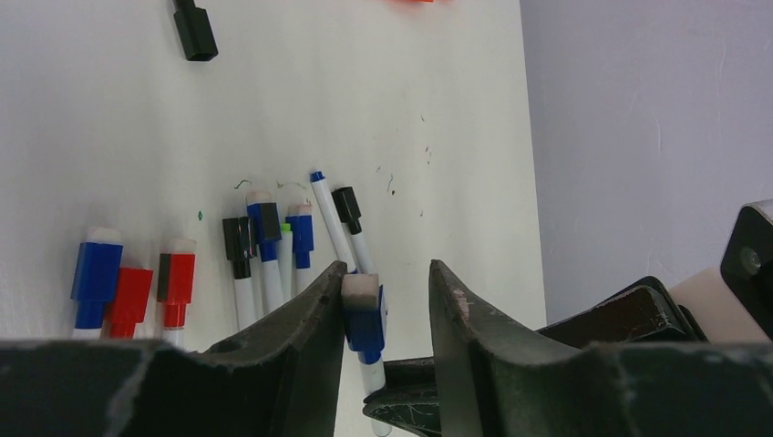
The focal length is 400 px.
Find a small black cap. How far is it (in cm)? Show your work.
Pixel: (191, 20)
Endpoints: (178, 34), (210, 25)
Size in pixels = √((210 - 178)² + (34 - 25)²) = 33 px
Physical size ≈ 1.6 cm
Depth = focal length · physical size / size in pixels = 400 · 1.6 / 33 = 19.4 cm
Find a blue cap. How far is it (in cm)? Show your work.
Pixel: (95, 281)
Endpoints: (87, 327), (101, 243)
Size in pixels = √((101 - 87)² + (327 - 243)²) = 85 px
Physical size ≈ 3.4 cm
Depth = focal length · physical size / size in pixels = 400 · 3.4 / 85 = 16.0 cm
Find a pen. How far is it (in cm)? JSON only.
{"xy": [237, 227], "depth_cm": 20.8}
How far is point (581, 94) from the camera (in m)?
0.632
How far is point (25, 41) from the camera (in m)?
0.154
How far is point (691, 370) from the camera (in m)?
0.033
